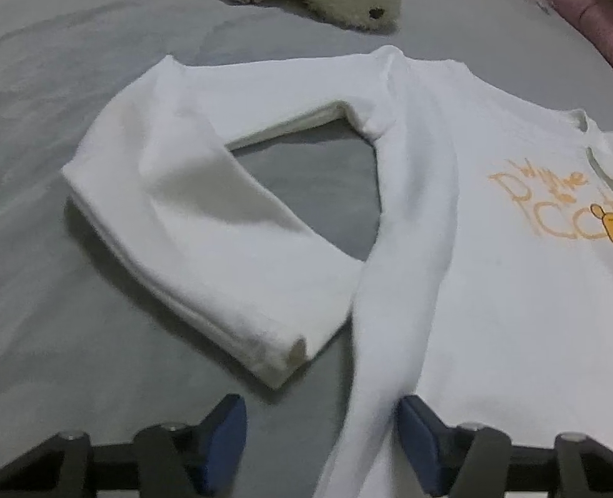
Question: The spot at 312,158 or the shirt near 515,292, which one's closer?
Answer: The shirt near 515,292

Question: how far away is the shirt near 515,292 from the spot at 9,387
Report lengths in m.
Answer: Roughly 0.222 metres

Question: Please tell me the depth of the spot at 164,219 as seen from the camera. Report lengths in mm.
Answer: Roughly 197 millimetres

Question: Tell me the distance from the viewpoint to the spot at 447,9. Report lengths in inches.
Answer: Roughly 24.2 inches

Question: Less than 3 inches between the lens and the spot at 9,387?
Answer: No

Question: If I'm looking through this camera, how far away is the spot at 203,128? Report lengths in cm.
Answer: Roughly 21.6 centimetres

